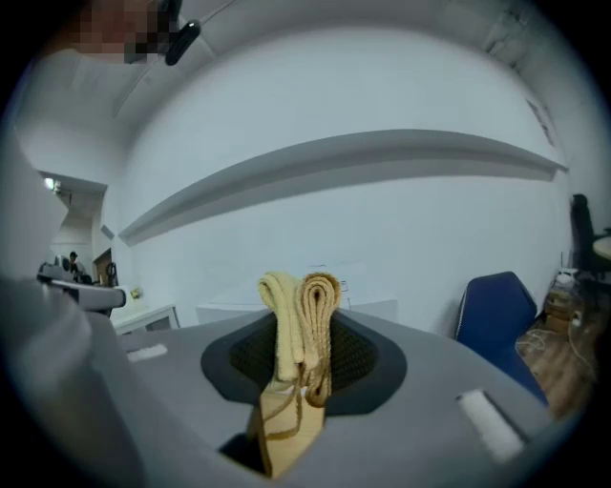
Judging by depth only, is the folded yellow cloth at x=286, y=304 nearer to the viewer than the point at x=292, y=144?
Yep.

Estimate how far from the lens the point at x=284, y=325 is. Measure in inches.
3.0 inches, roughly.

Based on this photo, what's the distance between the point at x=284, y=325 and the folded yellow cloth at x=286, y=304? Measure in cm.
The distance is about 1.3 centimeters.

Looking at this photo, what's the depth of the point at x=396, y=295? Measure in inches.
It's 22.7 inches away.

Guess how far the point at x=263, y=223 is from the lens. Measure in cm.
71.0 centimeters from the camera.

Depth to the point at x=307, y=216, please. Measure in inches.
Depth: 26.2 inches.

